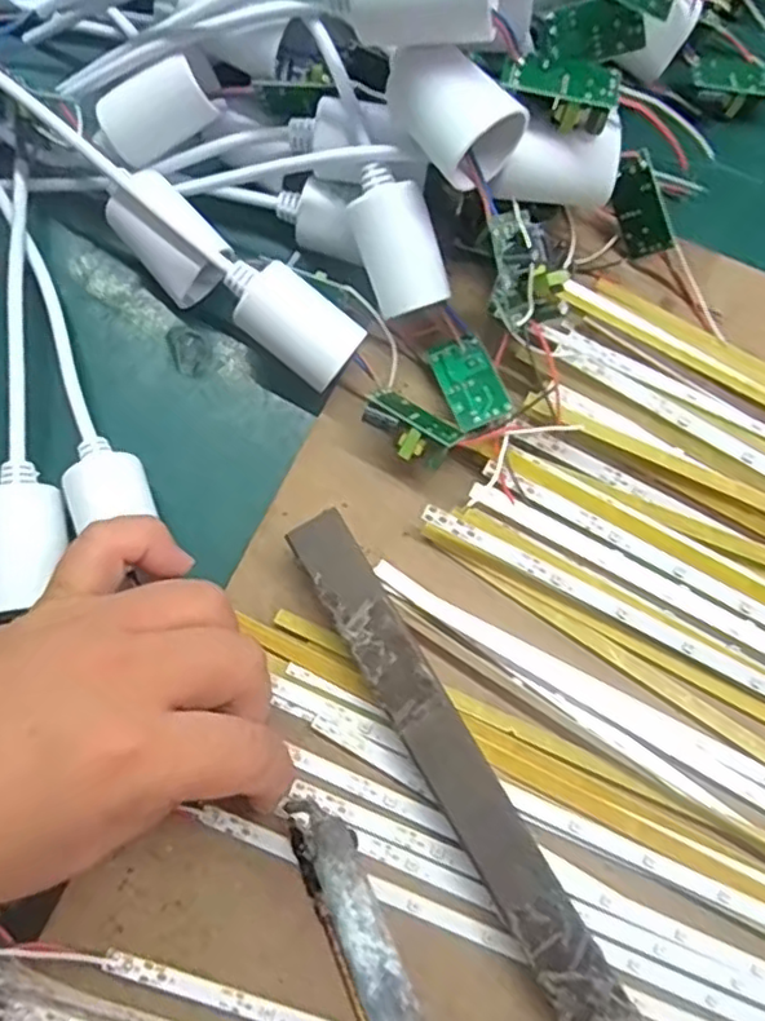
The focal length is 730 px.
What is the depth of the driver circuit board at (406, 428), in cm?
26.6
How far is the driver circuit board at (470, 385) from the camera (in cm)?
27.3
